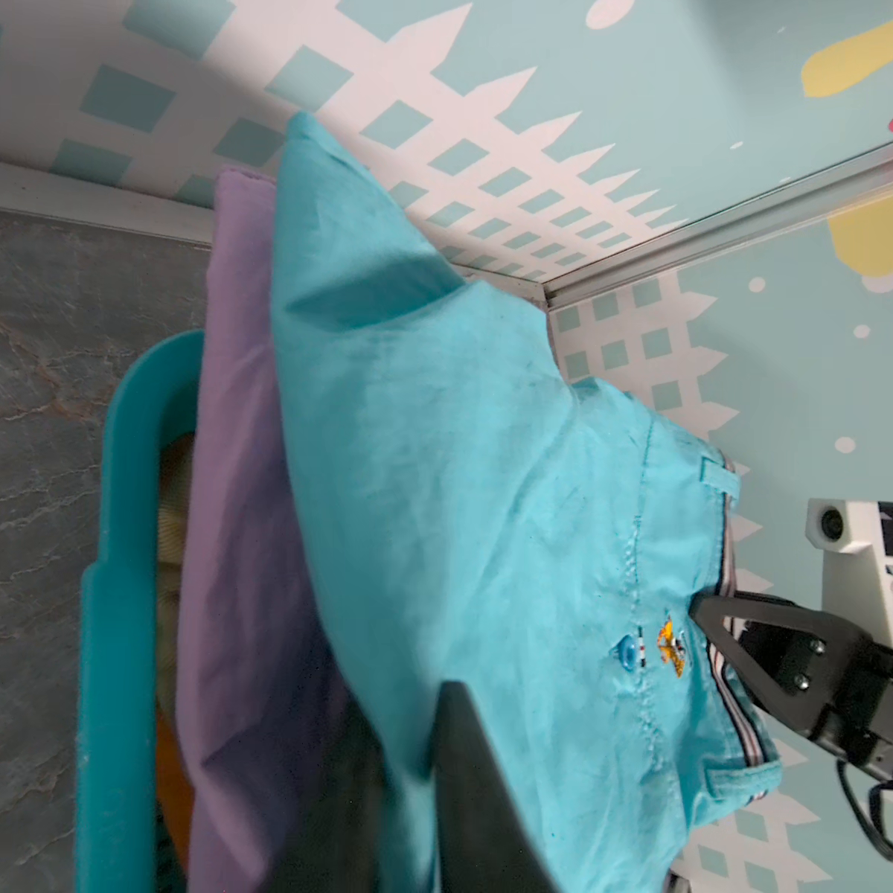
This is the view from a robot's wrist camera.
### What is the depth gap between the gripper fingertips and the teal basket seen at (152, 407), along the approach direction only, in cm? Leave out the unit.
6.2

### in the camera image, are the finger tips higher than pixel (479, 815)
yes

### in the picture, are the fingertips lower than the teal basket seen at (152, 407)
yes

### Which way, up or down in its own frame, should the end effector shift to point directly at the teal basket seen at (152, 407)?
up

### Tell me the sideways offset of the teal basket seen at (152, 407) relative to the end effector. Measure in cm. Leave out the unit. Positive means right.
-6.7

